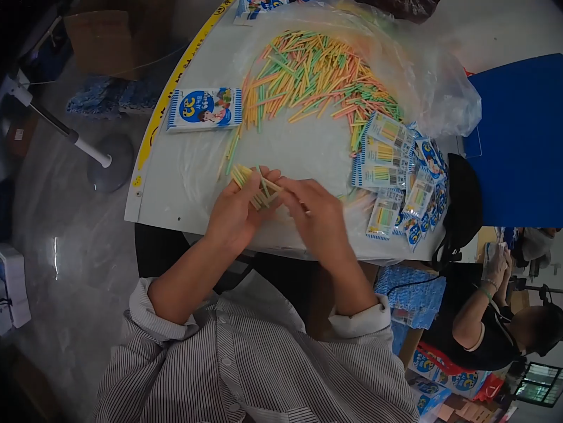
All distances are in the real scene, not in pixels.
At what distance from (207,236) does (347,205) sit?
23.5 centimetres

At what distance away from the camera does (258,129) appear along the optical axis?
12.53 inches

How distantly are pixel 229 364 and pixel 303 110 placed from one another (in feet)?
1.305

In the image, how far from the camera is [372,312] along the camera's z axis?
264mm

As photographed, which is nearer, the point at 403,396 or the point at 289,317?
the point at 403,396

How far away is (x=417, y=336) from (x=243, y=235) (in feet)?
2.538

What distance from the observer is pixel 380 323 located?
256mm

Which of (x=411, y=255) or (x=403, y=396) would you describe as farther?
(x=411, y=255)

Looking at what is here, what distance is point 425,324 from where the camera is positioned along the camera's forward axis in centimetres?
55.8

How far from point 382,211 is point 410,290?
1.152 feet

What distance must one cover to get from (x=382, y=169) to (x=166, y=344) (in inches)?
17.52

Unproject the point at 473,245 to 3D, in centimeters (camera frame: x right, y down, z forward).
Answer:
(69.2, 11.6, 54.7)

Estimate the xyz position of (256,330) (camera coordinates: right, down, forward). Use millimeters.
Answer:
(-42, 178, 292)

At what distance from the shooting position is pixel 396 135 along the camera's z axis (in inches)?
14.02

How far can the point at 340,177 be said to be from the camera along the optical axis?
14.08 inches

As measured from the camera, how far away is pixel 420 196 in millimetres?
366

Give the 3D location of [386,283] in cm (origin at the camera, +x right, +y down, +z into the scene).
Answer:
(27.7, 19.1, 50.5)

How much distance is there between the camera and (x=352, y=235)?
0.359 m

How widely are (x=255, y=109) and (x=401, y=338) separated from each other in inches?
34.64

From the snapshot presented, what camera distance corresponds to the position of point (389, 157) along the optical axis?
0.356 meters
